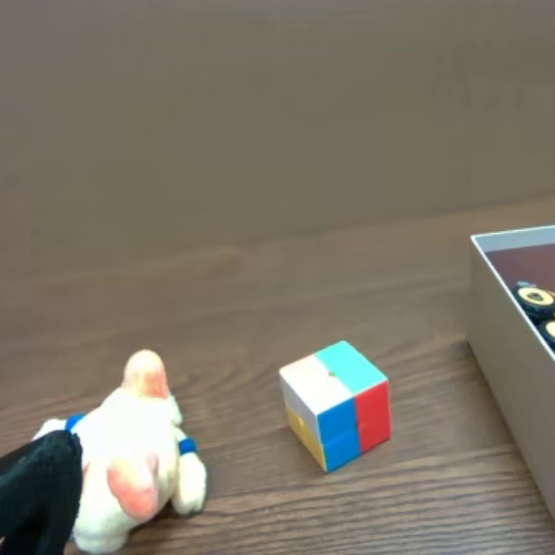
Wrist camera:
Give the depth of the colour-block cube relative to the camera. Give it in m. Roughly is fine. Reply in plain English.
0.29 meters, roughly.
